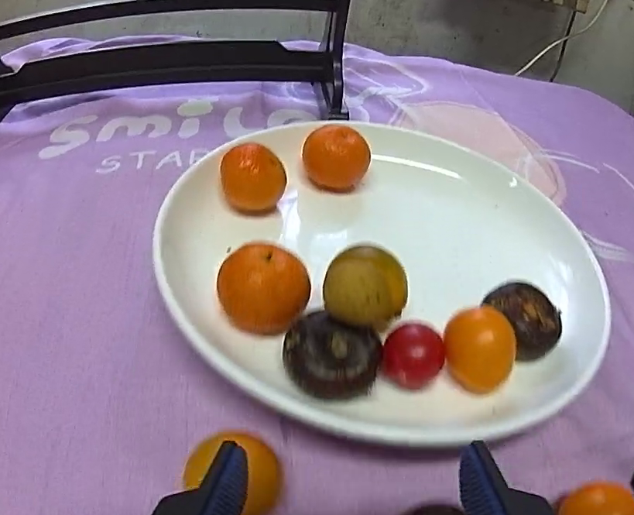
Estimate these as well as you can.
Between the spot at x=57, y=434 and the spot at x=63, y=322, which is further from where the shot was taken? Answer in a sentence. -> It would be the spot at x=63, y=322.
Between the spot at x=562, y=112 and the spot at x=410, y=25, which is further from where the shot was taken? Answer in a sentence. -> It would be the spot at x=410, y=25.
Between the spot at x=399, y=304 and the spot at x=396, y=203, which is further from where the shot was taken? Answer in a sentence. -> It would be the spot at x=396, y=203.
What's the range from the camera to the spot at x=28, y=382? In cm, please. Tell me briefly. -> 19.8 centimeters or so.
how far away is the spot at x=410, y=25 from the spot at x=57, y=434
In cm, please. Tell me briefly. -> About 106.8 centimeters, straight-line.
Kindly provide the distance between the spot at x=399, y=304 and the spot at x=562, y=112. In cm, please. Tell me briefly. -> Somewhere around 41.9 centimeters.
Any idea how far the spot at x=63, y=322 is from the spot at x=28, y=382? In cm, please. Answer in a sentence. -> The distance is about 3.9 centimeters.
